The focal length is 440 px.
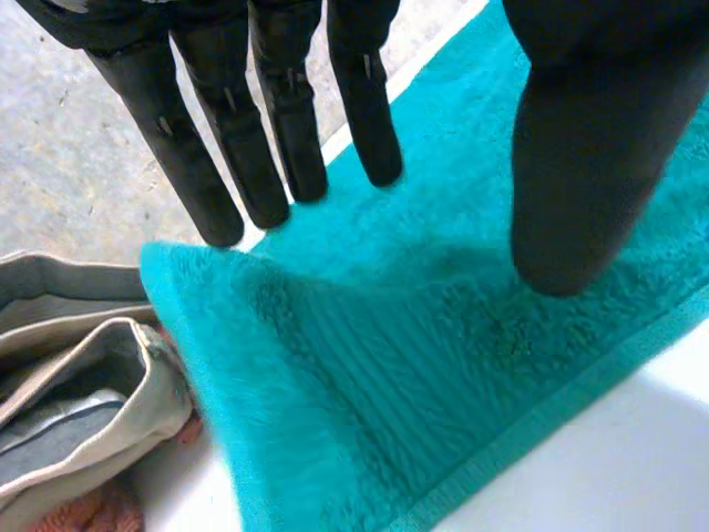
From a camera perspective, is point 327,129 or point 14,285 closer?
point 14,285

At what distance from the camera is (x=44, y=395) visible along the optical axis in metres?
0.194

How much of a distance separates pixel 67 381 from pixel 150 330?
52 millimetres

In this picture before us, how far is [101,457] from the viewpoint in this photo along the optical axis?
0.549 feet

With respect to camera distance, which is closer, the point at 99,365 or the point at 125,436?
the point at 125,436

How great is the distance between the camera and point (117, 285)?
0.255 meters

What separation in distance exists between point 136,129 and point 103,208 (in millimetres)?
112

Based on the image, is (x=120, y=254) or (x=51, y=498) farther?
(x=120, y=254)

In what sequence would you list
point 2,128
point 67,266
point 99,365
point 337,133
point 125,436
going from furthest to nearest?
point 337,133 → point 2,128 → point 67,266 → point 99,365 → point 125,436

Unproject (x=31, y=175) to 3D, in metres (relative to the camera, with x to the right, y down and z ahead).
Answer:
(-0.391, -0.114, 0.520)

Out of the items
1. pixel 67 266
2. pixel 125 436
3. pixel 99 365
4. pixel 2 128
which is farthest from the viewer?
pixel 2 128

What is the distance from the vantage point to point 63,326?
8.84 inches

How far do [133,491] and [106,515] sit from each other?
32 mm

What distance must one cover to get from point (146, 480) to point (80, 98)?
492mm

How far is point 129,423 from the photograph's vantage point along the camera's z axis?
0.169 m

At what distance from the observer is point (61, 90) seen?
52.0 cm

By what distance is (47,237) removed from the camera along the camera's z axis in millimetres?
537

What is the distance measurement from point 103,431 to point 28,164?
1.643 feet

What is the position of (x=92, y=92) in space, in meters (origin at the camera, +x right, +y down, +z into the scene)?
(-0.326, -0.220, 0.534)

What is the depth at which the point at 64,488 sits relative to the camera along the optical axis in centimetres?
19.4

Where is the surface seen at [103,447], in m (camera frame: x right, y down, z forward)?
(-0.097, 0.068, 0.165)

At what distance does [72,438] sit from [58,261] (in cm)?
10.4

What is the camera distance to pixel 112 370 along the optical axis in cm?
20.2
